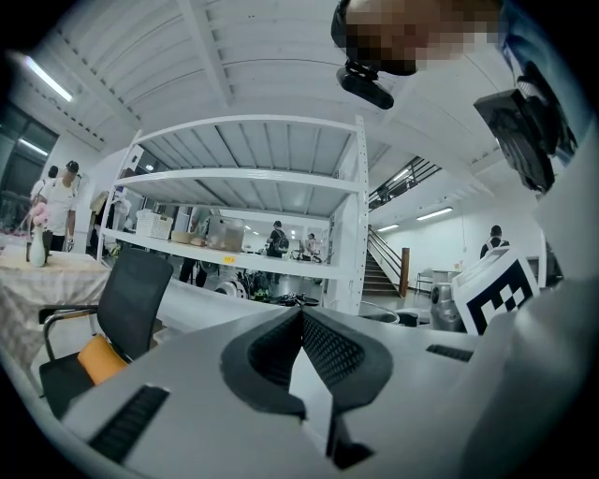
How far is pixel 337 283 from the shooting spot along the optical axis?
903 mm

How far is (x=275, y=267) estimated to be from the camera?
0.569 m

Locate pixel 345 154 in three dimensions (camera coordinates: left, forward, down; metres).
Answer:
(-0.332, 0.903, -0.613)

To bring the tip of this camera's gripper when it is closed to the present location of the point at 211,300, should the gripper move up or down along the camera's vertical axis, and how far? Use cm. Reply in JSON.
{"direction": "down", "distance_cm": 39.7}

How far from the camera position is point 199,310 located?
2.330 feet

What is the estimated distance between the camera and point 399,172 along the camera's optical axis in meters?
3.500

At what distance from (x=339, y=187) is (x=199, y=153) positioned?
1264 millimetres

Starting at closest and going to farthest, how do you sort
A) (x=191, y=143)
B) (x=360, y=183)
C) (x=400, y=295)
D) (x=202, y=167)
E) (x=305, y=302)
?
1. (x=360, y=183)
2. (x=191, y=143)
3. (x=202, y=167)
4. (x=305, y=302)
5. (x=400, y=295)

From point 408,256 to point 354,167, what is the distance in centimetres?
329.6

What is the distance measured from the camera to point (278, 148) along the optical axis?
0.953m

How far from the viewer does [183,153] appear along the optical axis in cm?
96.6

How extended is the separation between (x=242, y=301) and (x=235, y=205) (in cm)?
81.0

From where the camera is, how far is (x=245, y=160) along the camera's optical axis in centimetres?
112.4

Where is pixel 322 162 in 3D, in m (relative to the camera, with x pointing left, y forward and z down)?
(-0.186, 1.068, -0.637)

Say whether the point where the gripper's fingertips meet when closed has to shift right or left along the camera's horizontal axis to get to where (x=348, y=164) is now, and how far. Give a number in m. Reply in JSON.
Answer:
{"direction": "right", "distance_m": 0.313}

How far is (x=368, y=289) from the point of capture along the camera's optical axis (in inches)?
118.43

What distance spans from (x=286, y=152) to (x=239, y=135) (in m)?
0.377

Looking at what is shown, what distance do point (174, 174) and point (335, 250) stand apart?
113.6 cm

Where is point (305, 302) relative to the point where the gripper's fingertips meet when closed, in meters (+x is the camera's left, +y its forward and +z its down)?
(-0.073, 1.758, 0.827)

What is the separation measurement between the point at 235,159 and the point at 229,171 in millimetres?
668

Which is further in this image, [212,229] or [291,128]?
[212,229]

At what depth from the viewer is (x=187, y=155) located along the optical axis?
1007 millimetres

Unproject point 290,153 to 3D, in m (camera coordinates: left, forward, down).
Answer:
(0.072, 1.008, -0.675)

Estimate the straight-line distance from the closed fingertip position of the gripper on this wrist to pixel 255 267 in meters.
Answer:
0.496

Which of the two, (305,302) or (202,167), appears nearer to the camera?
(202,167)

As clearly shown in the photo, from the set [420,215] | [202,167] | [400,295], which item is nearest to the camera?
[202,167]

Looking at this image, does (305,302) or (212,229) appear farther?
(305,302)
